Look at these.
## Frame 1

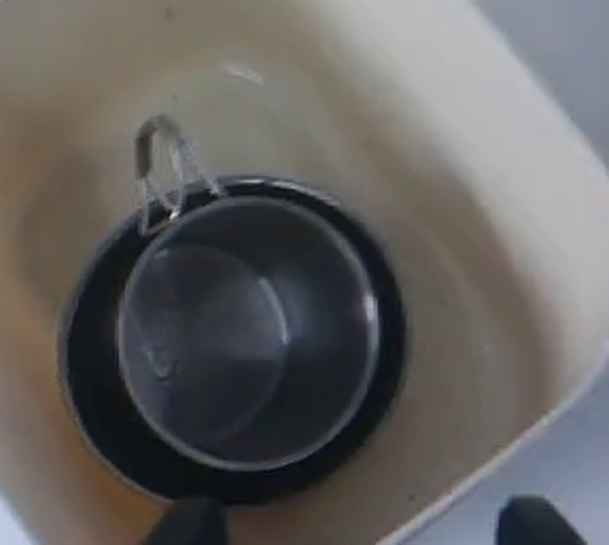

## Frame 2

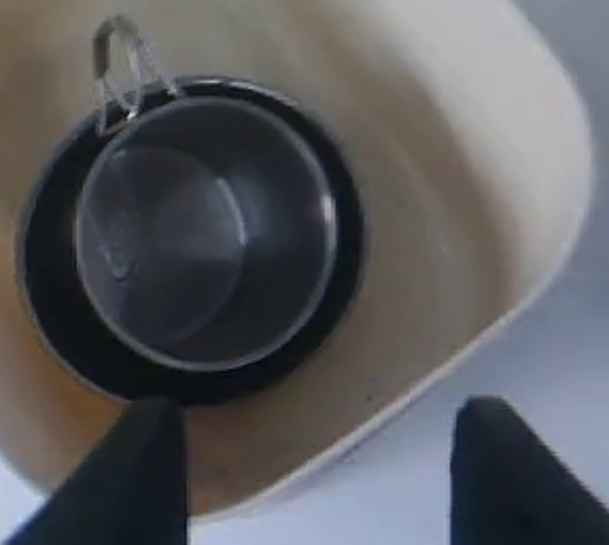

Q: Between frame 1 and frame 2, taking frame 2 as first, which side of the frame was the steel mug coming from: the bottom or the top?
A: The top
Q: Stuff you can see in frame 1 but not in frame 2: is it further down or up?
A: Up
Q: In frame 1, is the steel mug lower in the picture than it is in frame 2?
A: Yes
